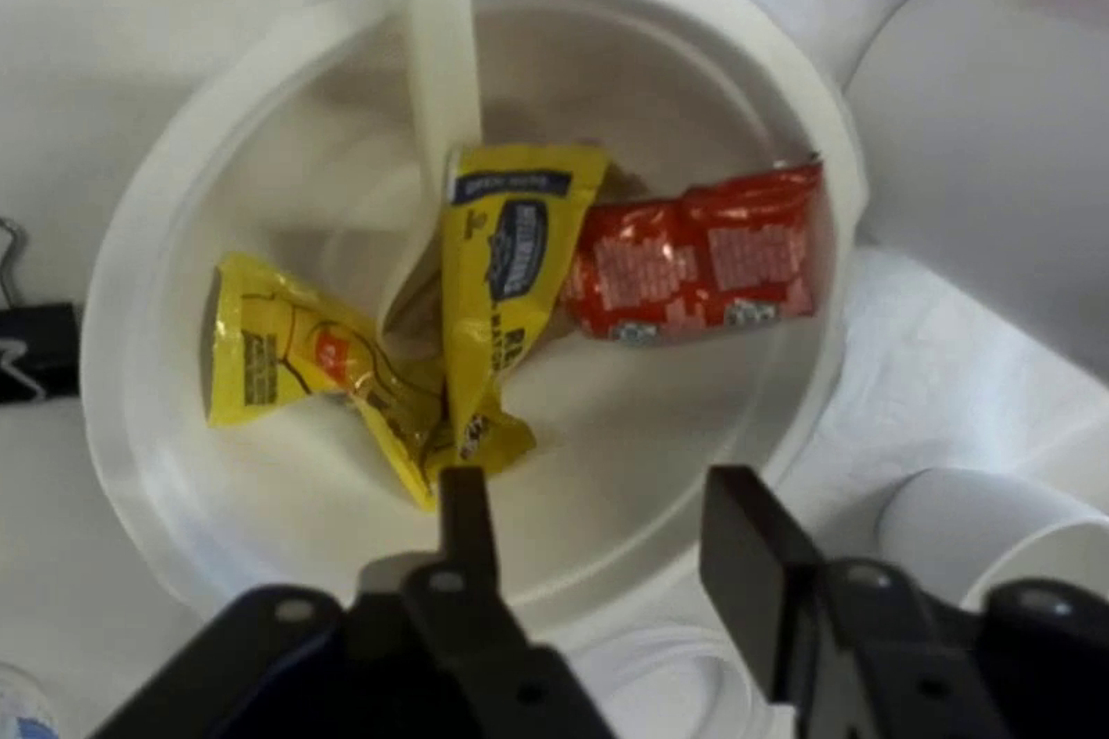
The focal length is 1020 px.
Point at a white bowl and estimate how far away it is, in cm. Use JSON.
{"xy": [124, 366], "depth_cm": 16.7}
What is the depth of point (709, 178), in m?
0.210
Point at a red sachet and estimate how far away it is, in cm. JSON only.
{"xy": [699, 258], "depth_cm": 20.7}
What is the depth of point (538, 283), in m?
0.202
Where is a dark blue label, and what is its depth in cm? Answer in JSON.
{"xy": [508, 271], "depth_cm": 19.8}
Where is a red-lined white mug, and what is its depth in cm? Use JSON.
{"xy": [1066, 158], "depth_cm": 19.3}
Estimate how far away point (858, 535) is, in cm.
33.6
